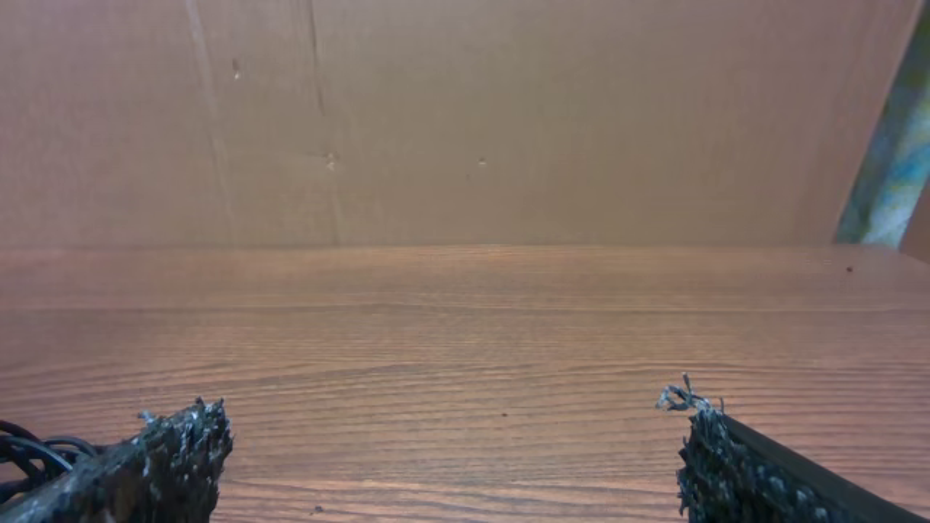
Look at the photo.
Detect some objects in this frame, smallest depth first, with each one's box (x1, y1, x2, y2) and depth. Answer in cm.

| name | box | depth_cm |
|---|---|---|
| brown cardboard sheet | [0, 0, 920, 247] | 58.2 |
| blue green patterned fabric | [837, 9, 930, 247] | 58.6 |

